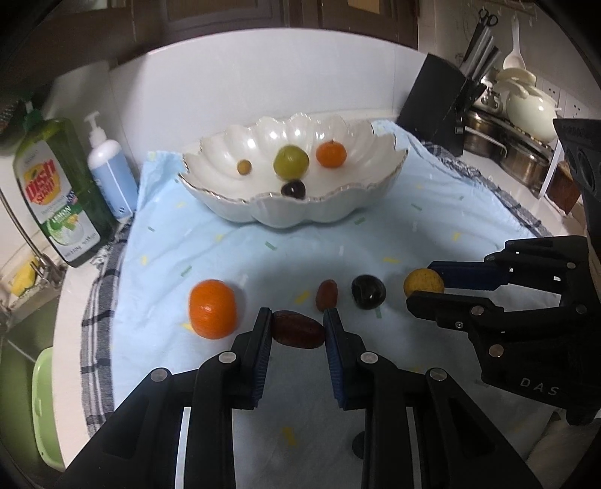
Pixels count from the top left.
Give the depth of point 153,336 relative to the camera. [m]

0.164

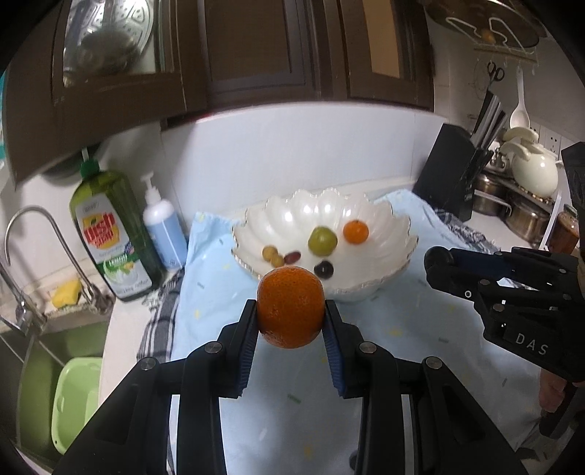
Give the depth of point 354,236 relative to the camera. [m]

0.383

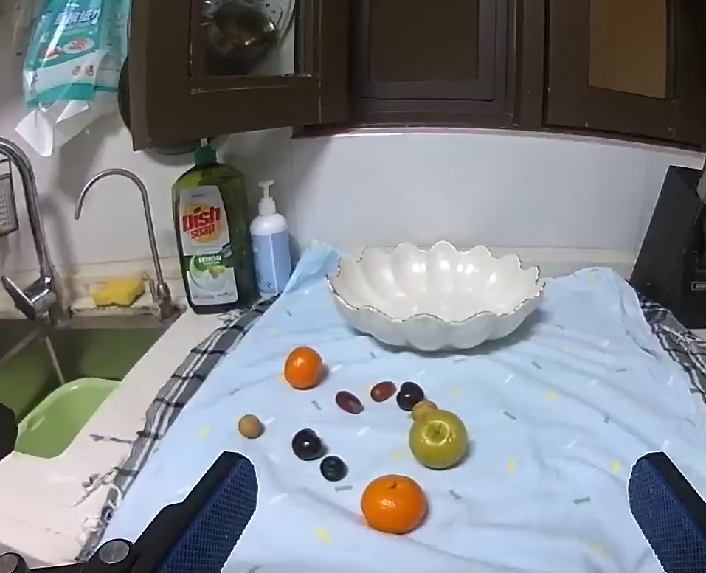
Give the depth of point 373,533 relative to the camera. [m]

0.289

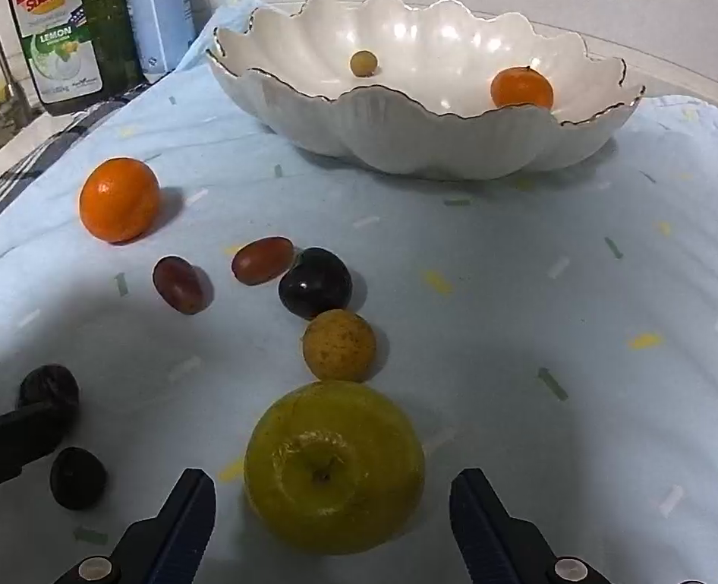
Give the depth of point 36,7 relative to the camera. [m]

0.298

